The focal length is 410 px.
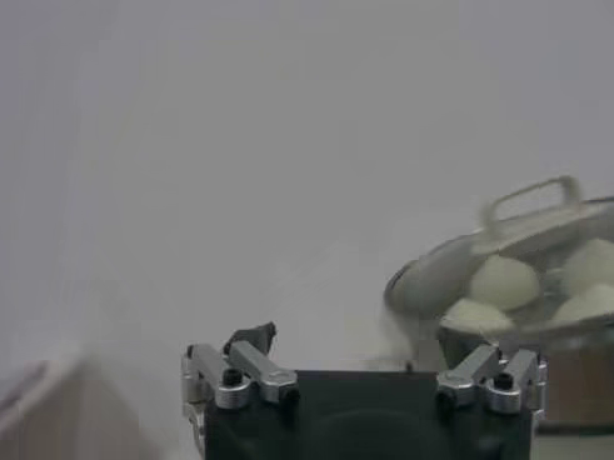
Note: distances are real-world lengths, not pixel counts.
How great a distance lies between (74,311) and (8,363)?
14.4cm

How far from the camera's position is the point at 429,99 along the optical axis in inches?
25.13

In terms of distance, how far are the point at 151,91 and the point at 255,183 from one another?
0.690 feet

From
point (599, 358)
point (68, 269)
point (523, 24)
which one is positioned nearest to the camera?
point (599, 358)

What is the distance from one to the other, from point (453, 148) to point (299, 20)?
310 mm

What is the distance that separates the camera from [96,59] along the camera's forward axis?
65.3cm

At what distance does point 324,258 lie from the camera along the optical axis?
0.68 m

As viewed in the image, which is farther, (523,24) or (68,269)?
(68,269)

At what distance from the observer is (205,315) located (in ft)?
2.32

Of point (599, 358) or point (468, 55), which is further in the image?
point (468, 55)

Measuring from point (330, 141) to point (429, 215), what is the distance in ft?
0.66

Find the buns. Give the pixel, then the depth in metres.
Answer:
(504,280), 0.415 metres

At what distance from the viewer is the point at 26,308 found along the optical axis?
718mm

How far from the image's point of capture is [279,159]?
0.66 m

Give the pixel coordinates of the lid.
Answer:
[589,244]

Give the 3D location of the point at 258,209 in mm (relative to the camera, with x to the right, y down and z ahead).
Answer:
(-77, -33, 676)

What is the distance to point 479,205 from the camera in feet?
2.16

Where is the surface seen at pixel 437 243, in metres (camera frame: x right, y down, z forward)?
(0.218, 0.022, 0.673)

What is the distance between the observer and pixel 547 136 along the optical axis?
0.64m
